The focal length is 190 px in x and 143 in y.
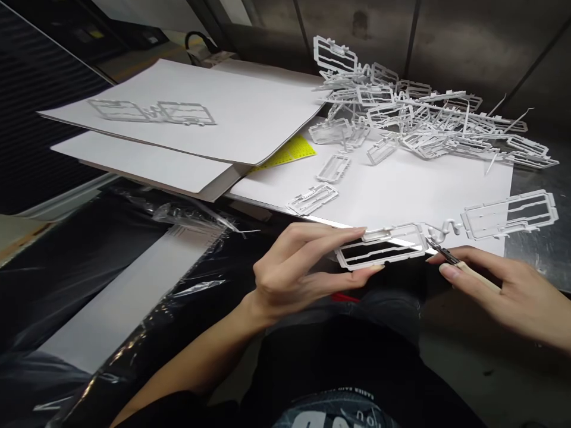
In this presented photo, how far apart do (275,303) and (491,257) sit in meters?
0.208

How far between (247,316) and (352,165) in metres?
0.336

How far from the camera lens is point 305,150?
0.423m

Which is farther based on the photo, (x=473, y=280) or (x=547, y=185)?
(x=547, y=185)

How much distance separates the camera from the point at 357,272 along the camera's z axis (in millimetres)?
170

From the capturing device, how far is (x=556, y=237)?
161 millimetres

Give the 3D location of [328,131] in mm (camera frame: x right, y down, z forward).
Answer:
(87, -235, 407)

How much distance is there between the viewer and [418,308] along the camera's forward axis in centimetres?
38.6

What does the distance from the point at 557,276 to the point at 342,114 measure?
0.612 metres

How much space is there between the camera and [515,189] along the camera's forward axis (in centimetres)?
21.9

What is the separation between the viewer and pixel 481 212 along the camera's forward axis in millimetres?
119

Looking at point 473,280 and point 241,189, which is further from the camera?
point 241,189

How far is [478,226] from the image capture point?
0.122m

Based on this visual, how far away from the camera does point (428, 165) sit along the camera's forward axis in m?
0.302

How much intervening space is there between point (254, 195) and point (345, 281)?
0.282 meters

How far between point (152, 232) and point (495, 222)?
3.106ft

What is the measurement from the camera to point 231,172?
1.363ft

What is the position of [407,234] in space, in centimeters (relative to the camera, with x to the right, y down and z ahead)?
(10.6, 2.6, 15.0)

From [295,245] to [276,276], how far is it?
0.033m

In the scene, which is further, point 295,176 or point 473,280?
point 295,176

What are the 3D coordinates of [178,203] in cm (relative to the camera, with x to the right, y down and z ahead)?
(-22.5, -3.3, 58.9)
